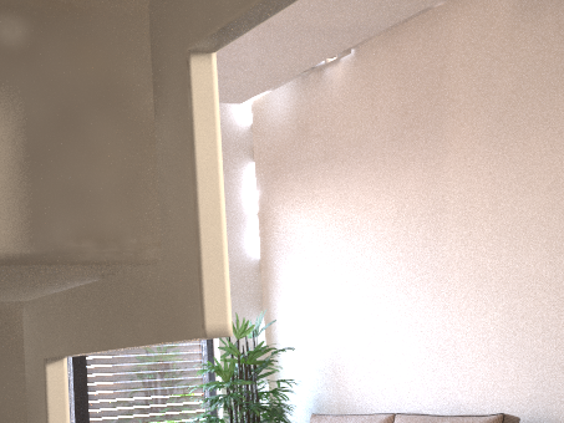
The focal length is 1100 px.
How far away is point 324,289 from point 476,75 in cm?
225

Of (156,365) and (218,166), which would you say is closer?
(218,166)

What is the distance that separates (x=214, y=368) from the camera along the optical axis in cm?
830

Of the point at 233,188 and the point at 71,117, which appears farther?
the point at 233,188

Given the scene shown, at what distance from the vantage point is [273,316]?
29.9 feet

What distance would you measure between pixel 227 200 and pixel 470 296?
289 cm

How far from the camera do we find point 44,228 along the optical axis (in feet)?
2.12

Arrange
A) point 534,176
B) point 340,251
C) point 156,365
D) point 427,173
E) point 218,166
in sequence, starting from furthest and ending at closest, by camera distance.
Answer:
1. point 156,365
2. point 340,251
3. point 427,173
4. point 534,176
5. point 218,166

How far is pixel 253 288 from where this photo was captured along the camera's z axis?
925cm

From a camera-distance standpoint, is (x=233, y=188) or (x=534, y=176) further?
(x=233, y=188)

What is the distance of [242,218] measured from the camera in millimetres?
9299

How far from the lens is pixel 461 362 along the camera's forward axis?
702cm

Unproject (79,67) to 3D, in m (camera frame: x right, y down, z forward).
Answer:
(-0.12, -0.09, 0.67)

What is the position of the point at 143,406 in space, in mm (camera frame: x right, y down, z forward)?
(-1111, 1566, 8769)

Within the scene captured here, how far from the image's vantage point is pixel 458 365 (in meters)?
7.04

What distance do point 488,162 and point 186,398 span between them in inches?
137

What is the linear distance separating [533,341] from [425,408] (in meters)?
1.16

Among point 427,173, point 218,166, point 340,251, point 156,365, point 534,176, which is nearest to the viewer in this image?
point 218,166

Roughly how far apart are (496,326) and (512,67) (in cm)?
157

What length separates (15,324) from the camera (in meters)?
0.93

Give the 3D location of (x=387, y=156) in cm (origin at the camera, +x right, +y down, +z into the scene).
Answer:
(74, -38, 777)

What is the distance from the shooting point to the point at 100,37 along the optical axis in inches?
27.0

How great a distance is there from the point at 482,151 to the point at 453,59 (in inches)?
26.5
